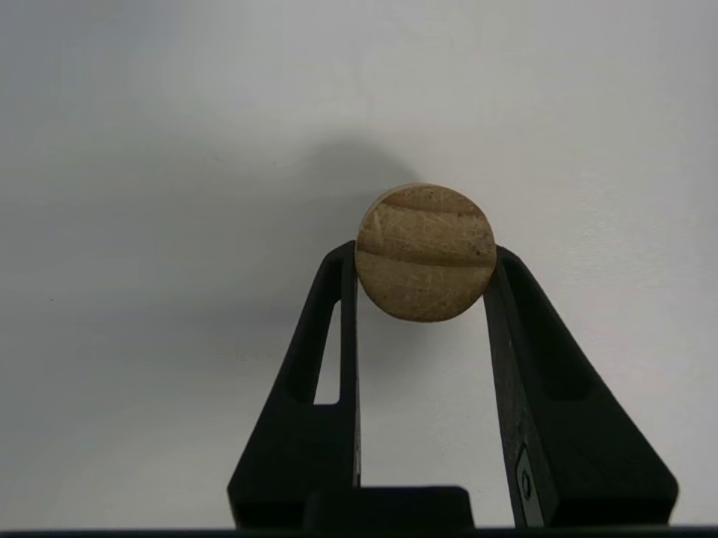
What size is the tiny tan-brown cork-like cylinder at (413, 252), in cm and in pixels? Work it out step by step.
Real size ≈ 3.2 cm
Edge pixels: (355, 252), (496, 252)
Size in the image = 496 - 355 = 141 px
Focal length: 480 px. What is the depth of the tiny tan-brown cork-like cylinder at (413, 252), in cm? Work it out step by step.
Depth = focal length * real size / size in the image = 480 * 3.2 / 141 = 10.9 cm
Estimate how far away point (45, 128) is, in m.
0.139
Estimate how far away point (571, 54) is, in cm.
13.9
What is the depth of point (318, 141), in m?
0.141
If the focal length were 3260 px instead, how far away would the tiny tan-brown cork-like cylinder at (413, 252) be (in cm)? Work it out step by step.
Depth = focal length * real size / size in the image = 3260 * 3.2 / 141 = 74.0 cm
